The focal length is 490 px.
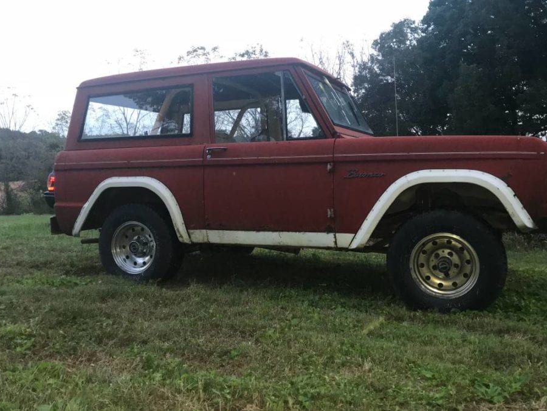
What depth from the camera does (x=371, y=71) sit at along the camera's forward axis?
2107 cm

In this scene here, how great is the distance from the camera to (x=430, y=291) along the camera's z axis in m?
3.98

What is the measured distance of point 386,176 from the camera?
13.3 feet

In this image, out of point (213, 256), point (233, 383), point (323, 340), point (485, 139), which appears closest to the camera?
point (233, 383)

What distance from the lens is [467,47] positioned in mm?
19012

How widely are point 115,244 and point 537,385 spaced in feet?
13.4

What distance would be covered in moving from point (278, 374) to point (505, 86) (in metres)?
17.5

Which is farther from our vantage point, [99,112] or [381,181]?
[99,112]

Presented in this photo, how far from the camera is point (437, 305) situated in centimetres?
391

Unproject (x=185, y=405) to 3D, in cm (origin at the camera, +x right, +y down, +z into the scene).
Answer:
(-42, 96, 237)

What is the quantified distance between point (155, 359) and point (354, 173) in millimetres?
2192

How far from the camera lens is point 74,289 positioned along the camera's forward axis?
4.50 metres

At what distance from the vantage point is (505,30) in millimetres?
16917

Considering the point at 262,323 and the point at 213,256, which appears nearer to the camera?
the point at 262,323

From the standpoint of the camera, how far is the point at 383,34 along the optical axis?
78.0ft

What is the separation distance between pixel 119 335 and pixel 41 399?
927mm

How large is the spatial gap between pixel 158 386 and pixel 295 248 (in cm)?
242

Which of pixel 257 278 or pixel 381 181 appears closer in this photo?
pixel 381 181

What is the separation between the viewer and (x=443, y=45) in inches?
805

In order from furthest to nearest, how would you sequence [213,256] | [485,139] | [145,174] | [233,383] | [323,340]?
1. [213,256]
2. [145,174]
3. [485,139]
4. [323,340]
5. [233,383]

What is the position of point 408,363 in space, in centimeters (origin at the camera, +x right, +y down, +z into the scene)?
(78, 91, 282)

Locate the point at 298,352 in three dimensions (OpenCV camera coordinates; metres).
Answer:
(0.15, 0.89, 3.00)

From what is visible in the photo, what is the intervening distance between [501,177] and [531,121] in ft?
48.6
